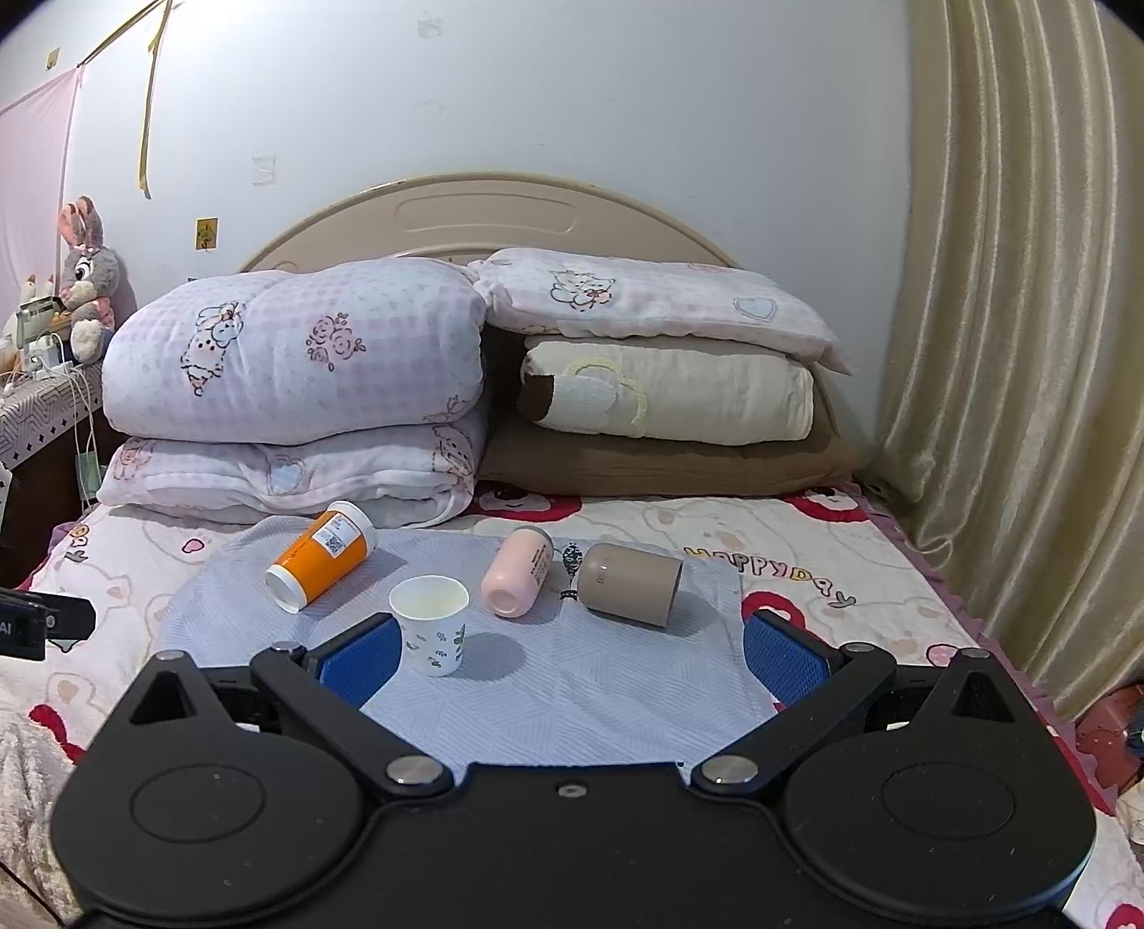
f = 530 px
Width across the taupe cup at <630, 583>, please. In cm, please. 10.8 centimetres
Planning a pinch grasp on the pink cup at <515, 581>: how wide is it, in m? 0.063 metres
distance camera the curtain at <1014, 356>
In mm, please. 805 millimetres
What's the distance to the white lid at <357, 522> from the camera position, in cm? 60.6 centimetres
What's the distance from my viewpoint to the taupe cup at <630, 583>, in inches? 21.8 inches
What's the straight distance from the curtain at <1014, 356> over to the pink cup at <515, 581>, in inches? 42.9 inches
